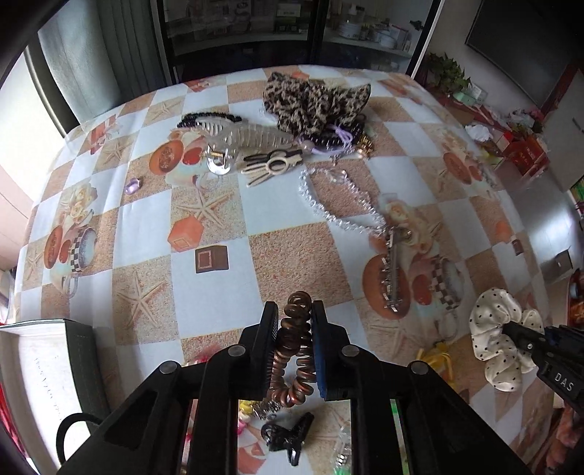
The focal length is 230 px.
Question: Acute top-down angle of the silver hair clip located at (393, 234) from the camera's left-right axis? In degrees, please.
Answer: 70°.

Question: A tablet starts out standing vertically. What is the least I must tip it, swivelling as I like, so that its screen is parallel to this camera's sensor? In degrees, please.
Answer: 64°.

